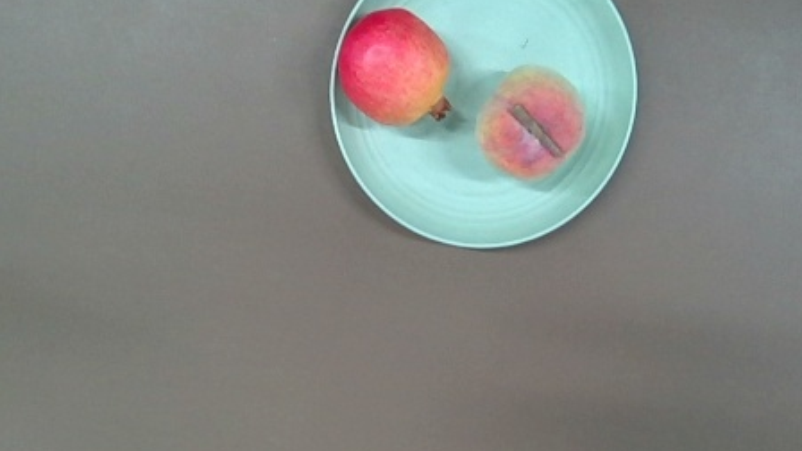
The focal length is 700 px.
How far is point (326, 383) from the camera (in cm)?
58.6
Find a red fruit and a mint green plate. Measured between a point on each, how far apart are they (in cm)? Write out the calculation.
Red fruit: pixel (394, 65), depth ≈ 45.6 cm
Mint green plate: pixel (509, 6), depth ≈ 51.4 cm
Difference in the image plane ≈ 10.3 cm
Depth difference = 51.4 - 45.6 = 5.8 cm
Straight-line distance = sqrt(difference in the image plane^2 + depth difference^2) = sqrt(10.3^2 + 5.8^2) = 11.8 cm
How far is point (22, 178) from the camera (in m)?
0.55
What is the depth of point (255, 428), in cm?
59.6
